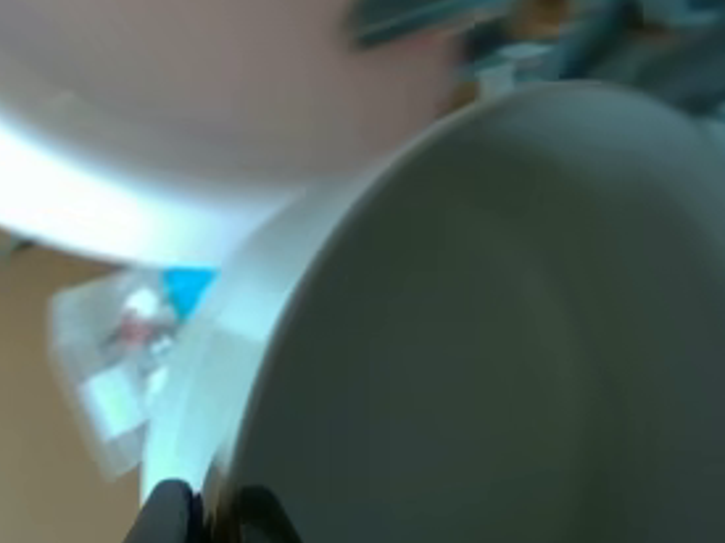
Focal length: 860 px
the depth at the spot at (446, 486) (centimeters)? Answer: 16.3
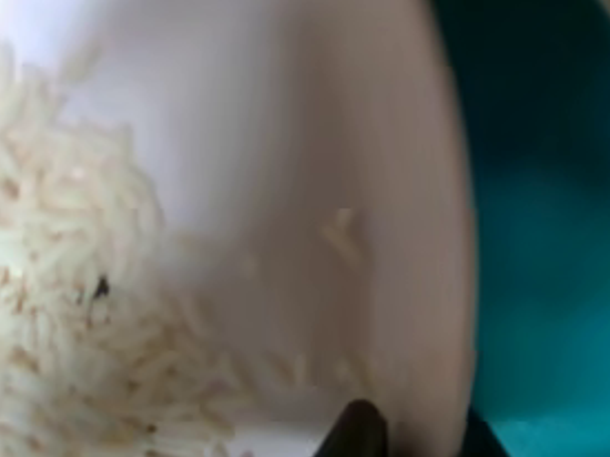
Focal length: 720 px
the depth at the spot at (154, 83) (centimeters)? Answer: 9.7
